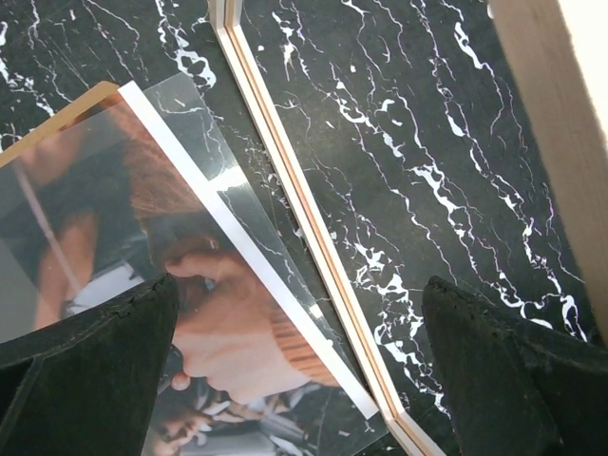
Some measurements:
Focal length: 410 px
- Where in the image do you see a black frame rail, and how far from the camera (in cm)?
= not visible
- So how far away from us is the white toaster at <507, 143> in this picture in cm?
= not in view
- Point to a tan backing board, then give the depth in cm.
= <14, 142>, 35 cm
